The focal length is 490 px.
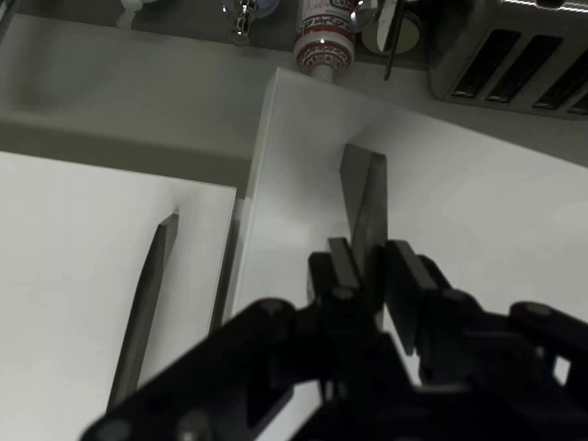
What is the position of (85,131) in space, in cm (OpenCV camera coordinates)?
(-32.6, -14.0, 75.3)

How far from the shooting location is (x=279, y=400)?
122mm

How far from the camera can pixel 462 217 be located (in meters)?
0.23

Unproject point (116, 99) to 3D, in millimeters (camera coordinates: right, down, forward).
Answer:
(-284, -195, 772)

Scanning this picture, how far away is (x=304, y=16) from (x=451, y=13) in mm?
199

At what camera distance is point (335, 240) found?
0.17m

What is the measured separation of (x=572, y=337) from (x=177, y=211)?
0.27 meters

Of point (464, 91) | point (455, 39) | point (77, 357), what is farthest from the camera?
point (464, 91)

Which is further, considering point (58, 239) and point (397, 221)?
point (58, 239)

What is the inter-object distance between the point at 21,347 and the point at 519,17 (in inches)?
23.73

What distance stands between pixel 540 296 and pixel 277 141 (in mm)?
143

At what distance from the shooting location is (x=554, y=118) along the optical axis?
79.4cm

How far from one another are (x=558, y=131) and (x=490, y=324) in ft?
2.60

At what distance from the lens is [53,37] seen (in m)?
0.80

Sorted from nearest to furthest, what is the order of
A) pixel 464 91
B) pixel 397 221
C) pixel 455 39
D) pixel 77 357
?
pixel 397 221 < pixel 77 357 < pixel 455 39 < pixel 464 91

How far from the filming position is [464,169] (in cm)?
22.5

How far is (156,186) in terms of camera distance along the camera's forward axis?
0.34 metres

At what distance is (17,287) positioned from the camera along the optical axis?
0.32 m

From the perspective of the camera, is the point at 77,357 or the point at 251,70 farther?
the point at 251,70

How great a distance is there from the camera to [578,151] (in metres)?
0.79

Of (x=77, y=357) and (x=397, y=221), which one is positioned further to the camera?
(x=77, y=357)

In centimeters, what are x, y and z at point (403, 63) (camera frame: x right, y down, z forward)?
(17.5, -25.3, 79.2)

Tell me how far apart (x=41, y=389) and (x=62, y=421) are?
0.079 ft
